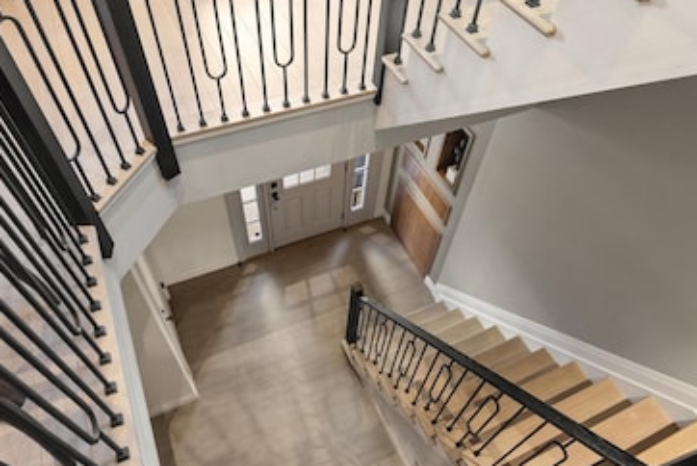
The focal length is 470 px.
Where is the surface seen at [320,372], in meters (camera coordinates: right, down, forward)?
(-0.26, 1.27, 4.16)

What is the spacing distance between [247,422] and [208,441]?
0.33m

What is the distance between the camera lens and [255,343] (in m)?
4.35

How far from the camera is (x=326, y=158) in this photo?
8.57 ft

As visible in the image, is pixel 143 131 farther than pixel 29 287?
Yes

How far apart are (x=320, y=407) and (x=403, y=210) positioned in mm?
2419

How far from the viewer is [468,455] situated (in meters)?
2.53

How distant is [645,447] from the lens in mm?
2261

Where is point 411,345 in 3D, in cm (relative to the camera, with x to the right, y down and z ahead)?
(43, 81, 332)

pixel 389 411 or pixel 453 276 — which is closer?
pixel 389 411

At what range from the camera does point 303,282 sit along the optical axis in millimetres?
5012

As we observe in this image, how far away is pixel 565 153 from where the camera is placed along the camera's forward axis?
2.93 metres

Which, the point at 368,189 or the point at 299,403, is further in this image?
the point at 368,189

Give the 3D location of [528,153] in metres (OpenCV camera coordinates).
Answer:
(1.22, -0.53, 3.31)

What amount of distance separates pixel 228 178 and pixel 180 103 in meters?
0.44

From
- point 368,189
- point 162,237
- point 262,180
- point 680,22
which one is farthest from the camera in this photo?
point 368,189

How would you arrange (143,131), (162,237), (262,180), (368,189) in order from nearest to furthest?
(143,131)
(262,180)
(162,237)
(368,189)

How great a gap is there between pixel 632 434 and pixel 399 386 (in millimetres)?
1458

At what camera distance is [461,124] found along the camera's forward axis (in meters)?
2.76

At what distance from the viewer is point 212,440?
11.9ft

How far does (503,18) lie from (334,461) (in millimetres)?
3214

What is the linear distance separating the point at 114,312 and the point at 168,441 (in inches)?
96.6

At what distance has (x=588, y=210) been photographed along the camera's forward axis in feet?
9.18
